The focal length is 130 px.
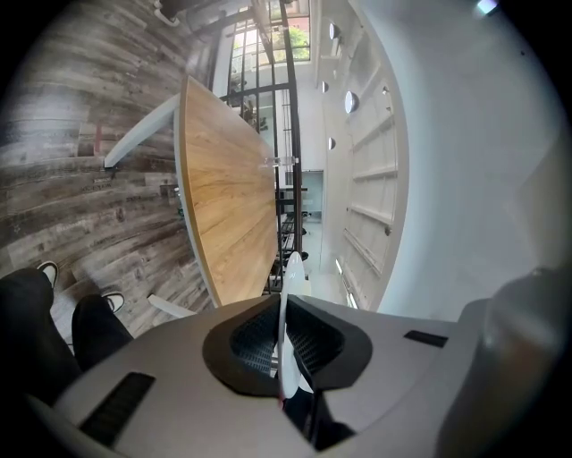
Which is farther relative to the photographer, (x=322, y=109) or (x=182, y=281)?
(x=322, y=109)

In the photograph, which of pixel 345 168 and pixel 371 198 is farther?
pixel 345 168

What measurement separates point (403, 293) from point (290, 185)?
473.8 cm

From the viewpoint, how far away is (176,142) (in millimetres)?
244

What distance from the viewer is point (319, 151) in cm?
507.7

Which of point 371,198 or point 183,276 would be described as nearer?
point 183,276

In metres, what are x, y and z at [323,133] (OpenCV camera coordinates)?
(1.559, -3.872, 4.744)

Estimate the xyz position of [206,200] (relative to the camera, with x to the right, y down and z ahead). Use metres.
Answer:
(-0.213, -0.075, 0.331)

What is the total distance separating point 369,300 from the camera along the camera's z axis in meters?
3.874

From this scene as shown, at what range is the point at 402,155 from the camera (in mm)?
1085

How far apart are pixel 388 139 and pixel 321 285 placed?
581.9cm

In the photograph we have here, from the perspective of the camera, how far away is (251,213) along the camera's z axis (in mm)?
657

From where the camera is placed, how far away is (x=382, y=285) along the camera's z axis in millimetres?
1580

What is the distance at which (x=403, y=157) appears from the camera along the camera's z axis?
108.2 cm

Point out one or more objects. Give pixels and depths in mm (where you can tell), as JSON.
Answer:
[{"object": "plate", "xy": [290, 274]}, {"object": "table", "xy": [227, 206], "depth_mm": 440}]

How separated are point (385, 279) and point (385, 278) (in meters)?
0.013

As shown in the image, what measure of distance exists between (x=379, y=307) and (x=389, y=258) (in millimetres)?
779

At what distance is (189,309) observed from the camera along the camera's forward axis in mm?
1015
